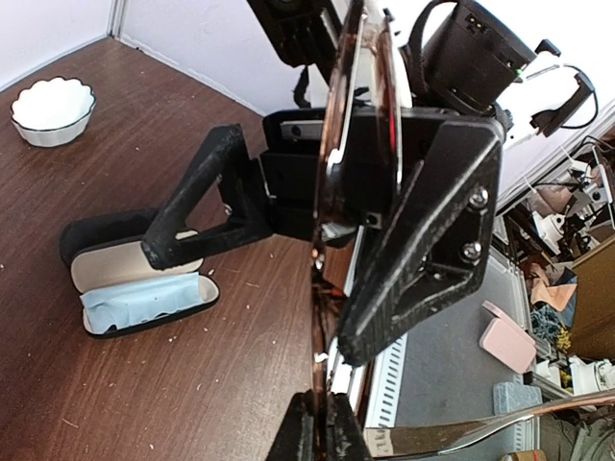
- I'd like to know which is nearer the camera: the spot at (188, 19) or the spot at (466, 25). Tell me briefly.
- Looks like the spot at (466, 25).
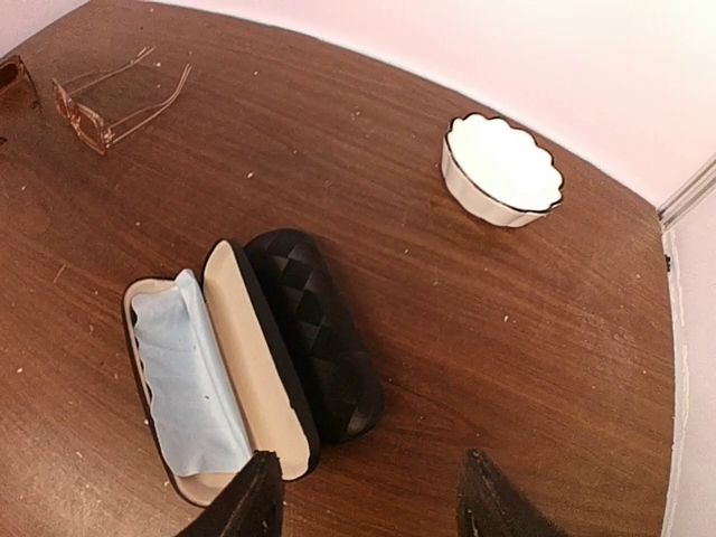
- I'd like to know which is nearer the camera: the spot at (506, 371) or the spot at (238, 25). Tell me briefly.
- Looks like the spot at (506, 371).
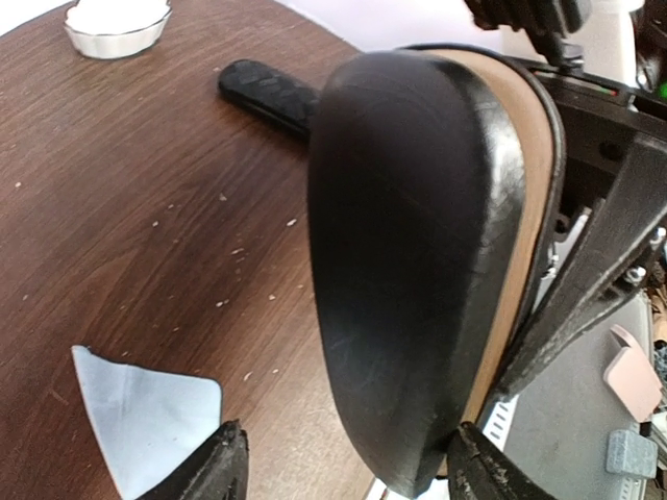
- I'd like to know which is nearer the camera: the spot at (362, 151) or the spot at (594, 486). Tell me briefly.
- Looks like the spot at (362, 151).
